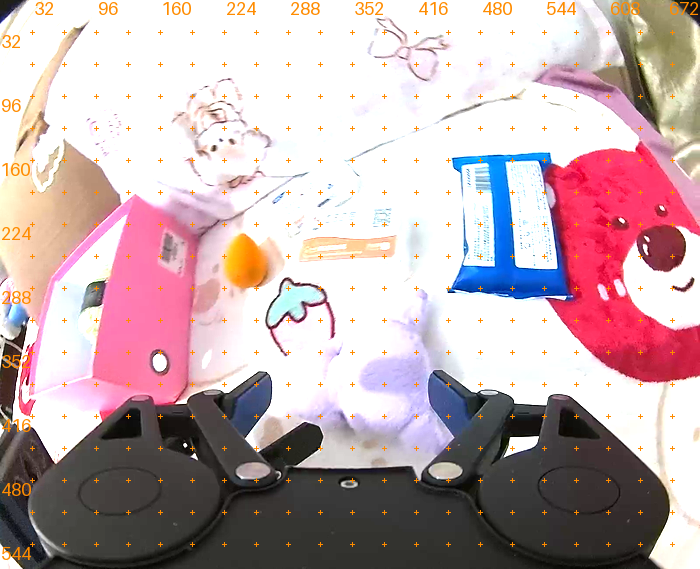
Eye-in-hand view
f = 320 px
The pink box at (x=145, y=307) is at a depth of 26.9 cm.
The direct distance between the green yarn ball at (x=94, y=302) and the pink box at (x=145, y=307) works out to 14.7 cm.
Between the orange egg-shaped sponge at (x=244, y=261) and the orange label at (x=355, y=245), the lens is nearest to the orange label.
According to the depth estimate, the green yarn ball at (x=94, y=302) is 32.8 cm from the camera.
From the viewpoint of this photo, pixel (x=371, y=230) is 23.3 cm away.
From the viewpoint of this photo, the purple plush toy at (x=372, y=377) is 18.6 cm away.
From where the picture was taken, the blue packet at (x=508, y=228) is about 19.9 cm away.
